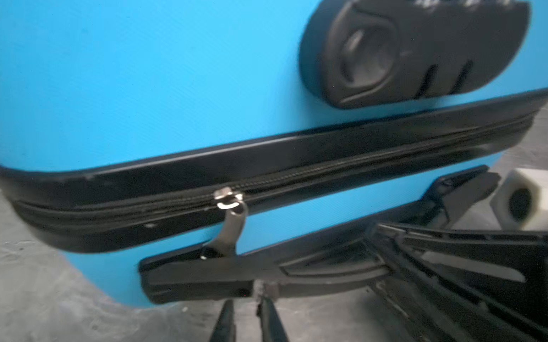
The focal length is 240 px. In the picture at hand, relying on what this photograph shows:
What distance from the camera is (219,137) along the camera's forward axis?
74 millimetres

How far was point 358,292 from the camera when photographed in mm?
175

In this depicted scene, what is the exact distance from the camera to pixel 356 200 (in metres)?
0.12

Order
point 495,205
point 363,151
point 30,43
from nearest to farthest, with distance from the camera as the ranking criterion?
point 30,43 < point 363,151 < point 495,205

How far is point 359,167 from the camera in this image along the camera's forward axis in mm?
106

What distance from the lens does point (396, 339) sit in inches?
6.06

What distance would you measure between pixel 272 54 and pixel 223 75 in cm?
1.5

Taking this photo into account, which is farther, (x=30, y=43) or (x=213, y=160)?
(x=213, y=160)

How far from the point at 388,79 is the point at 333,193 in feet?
0.17

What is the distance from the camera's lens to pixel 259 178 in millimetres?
87

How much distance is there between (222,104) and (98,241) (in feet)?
0.21

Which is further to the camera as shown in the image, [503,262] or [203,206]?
[503,262]

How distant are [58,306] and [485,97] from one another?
0.27 meters

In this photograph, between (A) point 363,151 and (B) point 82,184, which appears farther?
(A) point 363,151

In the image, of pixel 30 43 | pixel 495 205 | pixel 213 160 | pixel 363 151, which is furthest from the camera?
pixel 495 205

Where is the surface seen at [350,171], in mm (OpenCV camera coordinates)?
(32, 0, 105)

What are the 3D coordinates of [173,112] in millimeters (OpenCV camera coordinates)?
(-28, -16, 65)

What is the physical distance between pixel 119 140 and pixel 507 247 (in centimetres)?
15.9

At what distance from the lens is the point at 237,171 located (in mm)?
82

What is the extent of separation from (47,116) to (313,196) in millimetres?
92

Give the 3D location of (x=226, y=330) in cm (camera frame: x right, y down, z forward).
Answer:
(-1.5, 4.8, 7.5)

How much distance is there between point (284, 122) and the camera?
0.08 meters

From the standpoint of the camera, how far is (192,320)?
15.0cm
